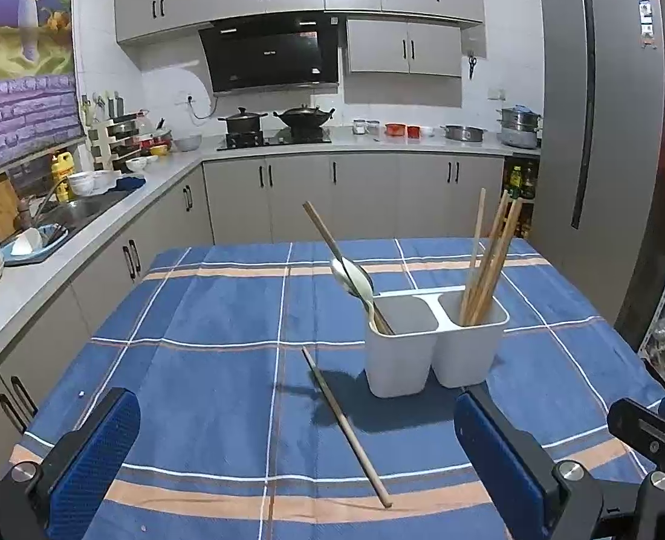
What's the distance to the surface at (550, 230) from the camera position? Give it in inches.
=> Around 72.0 inches.
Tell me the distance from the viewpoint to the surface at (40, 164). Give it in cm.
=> Around 123.7 centimetres.
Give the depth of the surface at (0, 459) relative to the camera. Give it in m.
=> Around 0.442 metres.
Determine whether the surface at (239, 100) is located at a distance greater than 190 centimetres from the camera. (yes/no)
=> Yes.
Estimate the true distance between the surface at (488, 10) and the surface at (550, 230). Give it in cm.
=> Around 183.8 centimetres.
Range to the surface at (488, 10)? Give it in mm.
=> Around 2204 millimetres.
